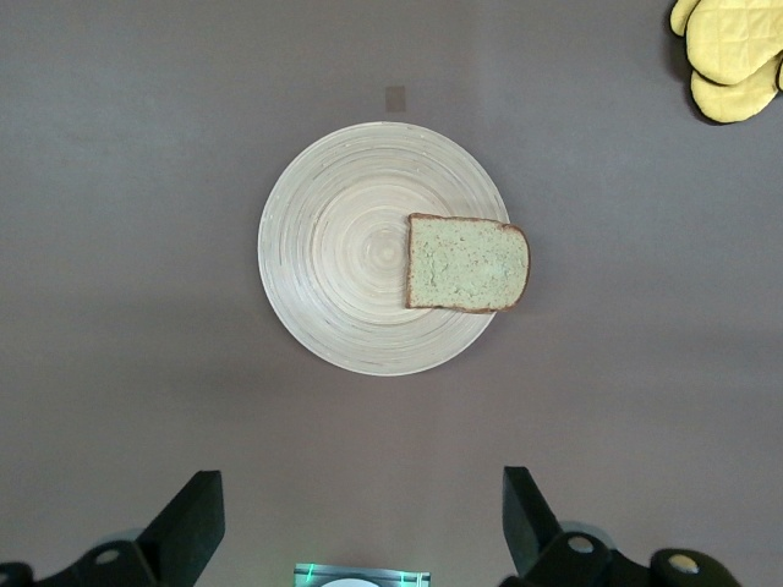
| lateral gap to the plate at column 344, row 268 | 5.4 centimetres left |
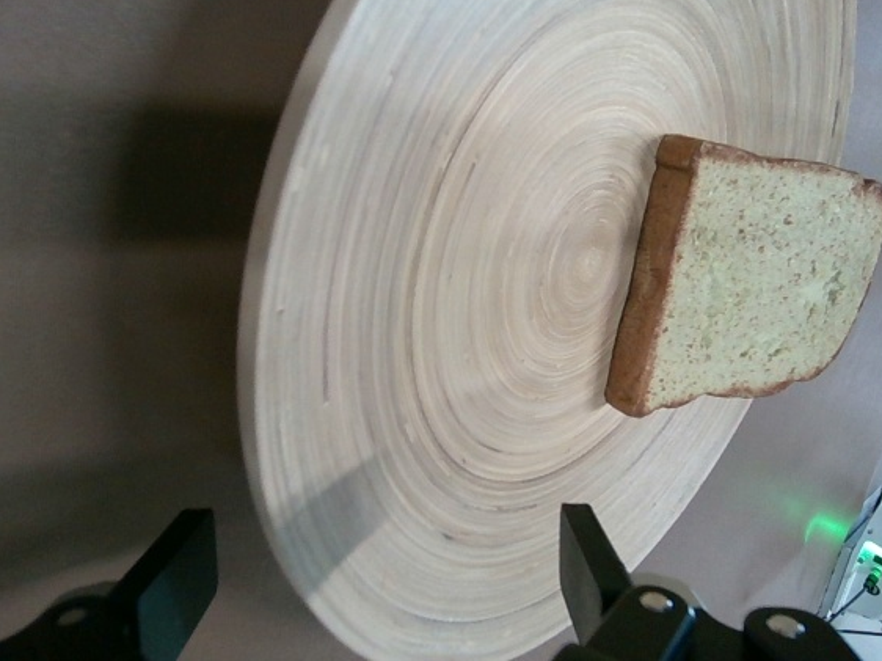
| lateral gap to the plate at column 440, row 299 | 1.4 centimetres right |
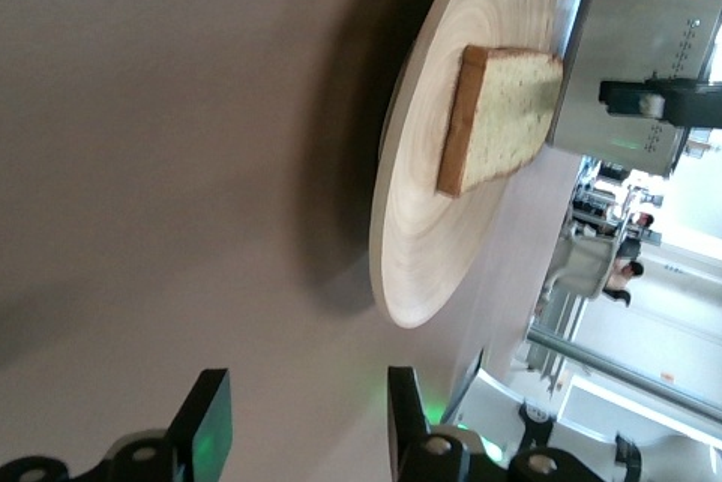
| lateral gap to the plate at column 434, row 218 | 8.1 centimetres right |
